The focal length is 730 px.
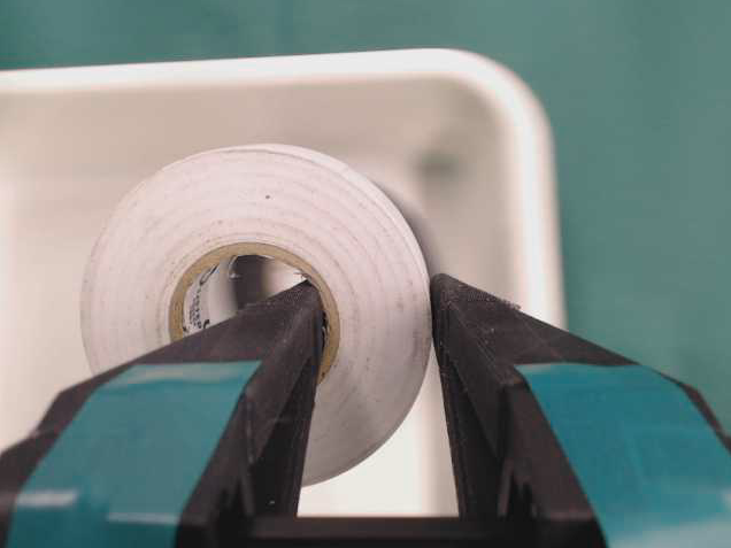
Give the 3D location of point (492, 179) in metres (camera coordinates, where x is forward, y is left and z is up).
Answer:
(0.231, -0.039, 0.029)

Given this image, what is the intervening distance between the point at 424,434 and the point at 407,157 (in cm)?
9.7

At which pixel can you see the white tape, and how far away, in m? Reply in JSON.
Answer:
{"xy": [345, 239], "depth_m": 0.140}

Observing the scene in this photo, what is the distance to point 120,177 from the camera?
278 millimetres

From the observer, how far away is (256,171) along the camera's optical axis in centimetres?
13.8

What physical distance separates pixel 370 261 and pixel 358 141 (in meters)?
0.13

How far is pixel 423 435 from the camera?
0.833 feet

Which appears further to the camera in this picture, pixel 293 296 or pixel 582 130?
pixel 582 130

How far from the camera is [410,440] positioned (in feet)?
0.83

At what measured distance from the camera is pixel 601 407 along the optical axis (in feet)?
0.28

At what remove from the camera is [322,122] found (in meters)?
0.25

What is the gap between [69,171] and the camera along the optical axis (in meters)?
0.28

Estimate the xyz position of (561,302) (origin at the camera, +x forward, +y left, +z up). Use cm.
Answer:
(25.6, -6.7, -1.0)

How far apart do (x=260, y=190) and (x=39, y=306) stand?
6.87 inches

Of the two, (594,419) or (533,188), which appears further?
(533,188)

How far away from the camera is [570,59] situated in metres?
0.27

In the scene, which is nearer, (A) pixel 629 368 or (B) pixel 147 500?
(B) pixel 147 500
